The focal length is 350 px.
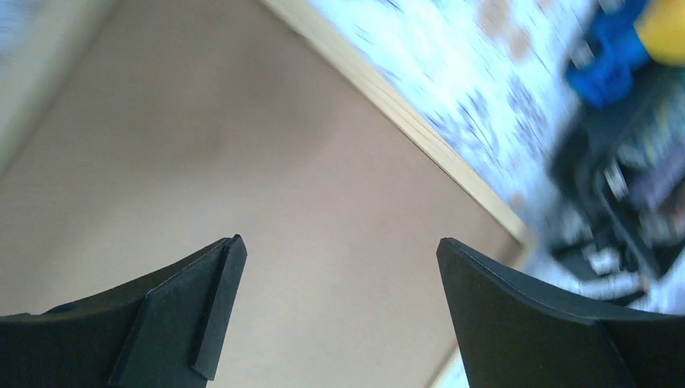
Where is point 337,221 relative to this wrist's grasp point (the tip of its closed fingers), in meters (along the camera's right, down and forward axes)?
(-0.003, -0.002, 0.099)

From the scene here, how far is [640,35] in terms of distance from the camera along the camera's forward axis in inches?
10.91

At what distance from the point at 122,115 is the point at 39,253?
8.1cm

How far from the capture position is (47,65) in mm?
148

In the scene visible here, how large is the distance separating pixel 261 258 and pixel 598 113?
0.335 metres

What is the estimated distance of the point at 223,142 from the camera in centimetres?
19.4

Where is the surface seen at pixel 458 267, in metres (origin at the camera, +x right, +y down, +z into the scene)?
(0.040, 0.025, 0.123)

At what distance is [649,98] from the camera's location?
0.306 meters

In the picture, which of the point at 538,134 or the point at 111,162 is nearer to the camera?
the point at 111,162

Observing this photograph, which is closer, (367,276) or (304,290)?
(304,290)

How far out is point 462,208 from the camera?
30.7 centimetres

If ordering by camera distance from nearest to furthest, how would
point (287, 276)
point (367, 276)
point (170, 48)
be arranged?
1. point (170, 48)
2. point (287, 276)
3. point (367, 276)

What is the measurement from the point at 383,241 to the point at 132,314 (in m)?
0.217

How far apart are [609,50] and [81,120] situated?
1.239 ft

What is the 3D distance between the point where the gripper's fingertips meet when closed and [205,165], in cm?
9.4

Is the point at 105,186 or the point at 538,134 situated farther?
the point at 538,134

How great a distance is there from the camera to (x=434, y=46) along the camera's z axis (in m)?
0.236

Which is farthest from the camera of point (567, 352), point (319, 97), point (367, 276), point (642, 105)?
point (642, 105)

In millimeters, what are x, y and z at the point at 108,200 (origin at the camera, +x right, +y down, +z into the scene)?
(-121, 1, 177)

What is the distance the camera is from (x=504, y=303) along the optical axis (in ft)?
0.291

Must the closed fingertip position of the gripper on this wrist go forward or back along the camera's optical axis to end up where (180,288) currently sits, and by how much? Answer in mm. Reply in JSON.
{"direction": "back", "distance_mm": 56}

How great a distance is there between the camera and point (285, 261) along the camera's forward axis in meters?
0.239

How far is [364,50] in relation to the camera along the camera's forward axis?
21.4 centimetres

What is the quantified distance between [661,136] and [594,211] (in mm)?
88

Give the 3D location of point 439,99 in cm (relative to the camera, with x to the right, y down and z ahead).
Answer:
(6.9, -7.2, 25.4)

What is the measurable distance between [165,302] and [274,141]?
13.5 centimetres

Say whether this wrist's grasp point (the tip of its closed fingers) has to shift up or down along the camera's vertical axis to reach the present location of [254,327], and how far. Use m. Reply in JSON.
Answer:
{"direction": "down", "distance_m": 0.073}
